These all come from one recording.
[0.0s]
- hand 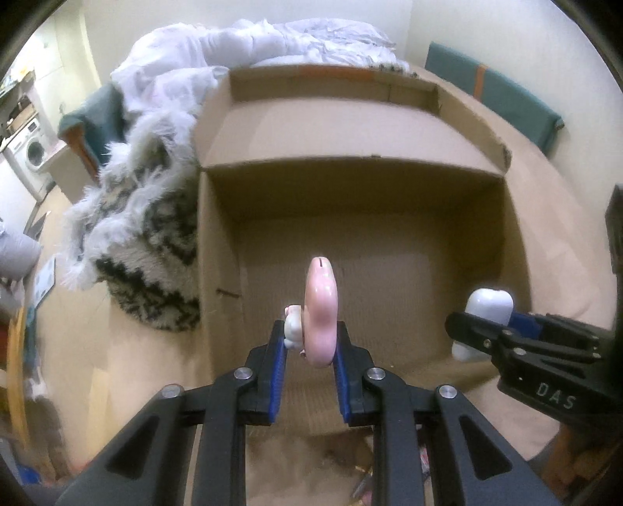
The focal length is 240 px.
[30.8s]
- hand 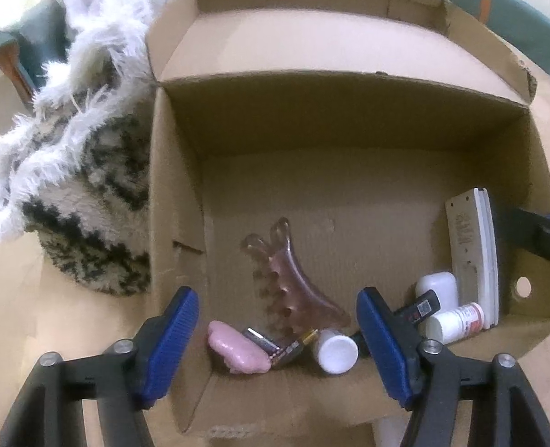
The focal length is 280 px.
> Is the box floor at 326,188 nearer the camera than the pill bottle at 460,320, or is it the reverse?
The pill bottle.
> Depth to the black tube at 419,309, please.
0.186 m.
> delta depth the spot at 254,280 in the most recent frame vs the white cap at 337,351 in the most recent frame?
0.048 m.
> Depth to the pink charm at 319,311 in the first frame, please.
0.091 m.
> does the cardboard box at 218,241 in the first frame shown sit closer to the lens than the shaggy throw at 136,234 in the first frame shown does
Yes.
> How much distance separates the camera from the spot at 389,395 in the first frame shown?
0.064 m.
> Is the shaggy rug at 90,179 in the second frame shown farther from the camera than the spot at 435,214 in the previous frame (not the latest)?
No.
